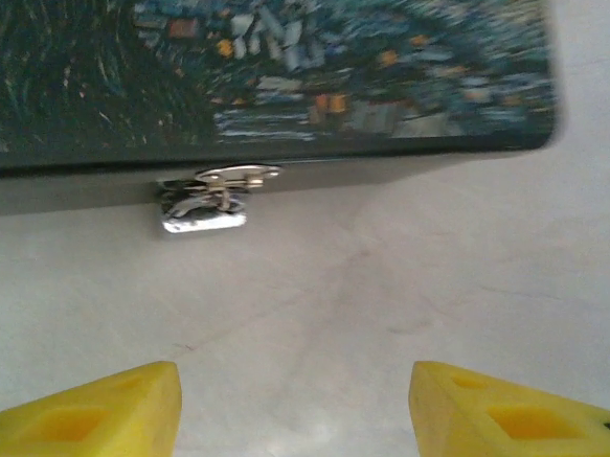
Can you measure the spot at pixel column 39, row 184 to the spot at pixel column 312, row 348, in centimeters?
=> 14 cm
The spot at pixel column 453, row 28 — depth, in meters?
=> 0.13 m
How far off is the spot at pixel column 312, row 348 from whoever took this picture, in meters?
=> 0.20 m
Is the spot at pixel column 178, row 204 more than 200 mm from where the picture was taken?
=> no
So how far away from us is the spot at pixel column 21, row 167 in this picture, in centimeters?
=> 8 cm
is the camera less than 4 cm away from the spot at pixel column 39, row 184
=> no
